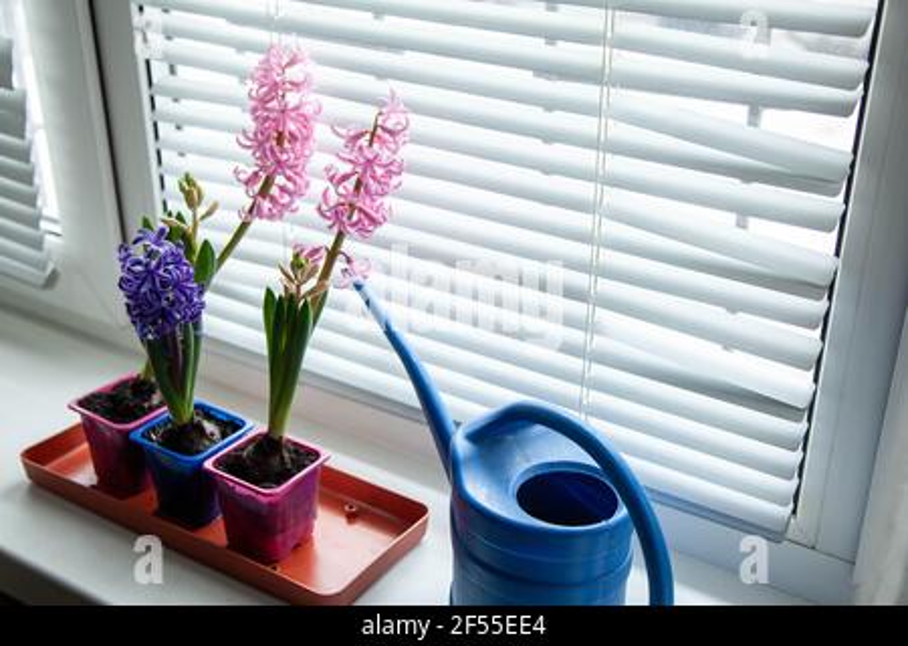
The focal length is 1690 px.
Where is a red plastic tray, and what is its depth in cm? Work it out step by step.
Location: (297, 578)
Endpoints: (27, 473), (402, 554)
Apparent size = sqrt((402 - 27)**2 + (554 - 473)**2) = 384 px
Actual size ~ 31.6 cm
Depth = focal length * actual size / apparent size = 1690 * 31.6 / 384 = 139.1 cm
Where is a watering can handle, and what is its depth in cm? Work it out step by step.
Location: (620, 483)
Endpoints: (539, 402), (672, 602)
Apparent size = sqrt((672 - 539)**2 + (602 - 402)**2) = 240 px
Actual size ~ 16.2 cm
Depth = focal length * actual size / apparent size = 1690 * 16.2 / 240 = 114.1 cm
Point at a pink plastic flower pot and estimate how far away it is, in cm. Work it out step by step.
Location: (267, 507)
Endpoints: (224, 517), (317, 497)
Apparent size = sqrt((317 - 224)**2 + (517 - 497)**2) = 95 px
Actual size ~ 7.5 cm
Depth = focal length * actual size / apparent size = 1690 * 7.5 / 95 = 133.4 cm
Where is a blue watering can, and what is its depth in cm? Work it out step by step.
Location: (537, 501)
Endpoints: (356, 287), (670, 602)
Apparent size = sqrt((670 - 356)**2 + (602 - 287)**2) = 445 px
Actual size ~ 31.1 cm
Depth = focal length * actual size / apparent size = 1690 * 31.1 / 445 = 118.1 cm
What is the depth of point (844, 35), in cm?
114.7
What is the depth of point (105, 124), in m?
1.547
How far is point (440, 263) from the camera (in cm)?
138.1
